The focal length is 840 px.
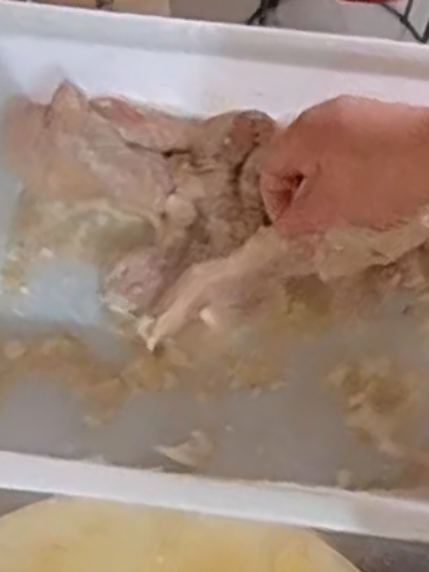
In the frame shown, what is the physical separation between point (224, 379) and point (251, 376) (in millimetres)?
20

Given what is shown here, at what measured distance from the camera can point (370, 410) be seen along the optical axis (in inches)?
23.58

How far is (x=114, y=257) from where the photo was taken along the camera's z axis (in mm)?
650

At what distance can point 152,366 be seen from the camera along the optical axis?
61.9cm

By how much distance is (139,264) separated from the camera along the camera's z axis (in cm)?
62.6

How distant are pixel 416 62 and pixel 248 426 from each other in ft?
0.934

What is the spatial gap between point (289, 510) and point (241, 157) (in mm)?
253

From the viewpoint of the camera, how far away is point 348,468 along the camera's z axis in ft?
2.002

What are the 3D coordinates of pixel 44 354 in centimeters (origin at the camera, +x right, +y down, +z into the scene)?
(-12.3, 5.0, 61.9)

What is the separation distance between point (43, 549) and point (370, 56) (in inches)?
15.35

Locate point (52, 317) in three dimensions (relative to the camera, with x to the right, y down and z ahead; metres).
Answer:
(-0.122, 0.024, 0.642)

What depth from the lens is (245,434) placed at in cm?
61.7

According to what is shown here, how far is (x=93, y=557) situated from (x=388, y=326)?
26.2 cm

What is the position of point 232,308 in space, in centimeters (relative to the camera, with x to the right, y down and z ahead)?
(1.4, 1.7, 62.4)

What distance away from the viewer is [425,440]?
0.593 meters

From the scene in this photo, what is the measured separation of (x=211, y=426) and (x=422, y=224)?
8.40 inches

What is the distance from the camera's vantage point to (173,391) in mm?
619

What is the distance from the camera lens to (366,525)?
475 mm
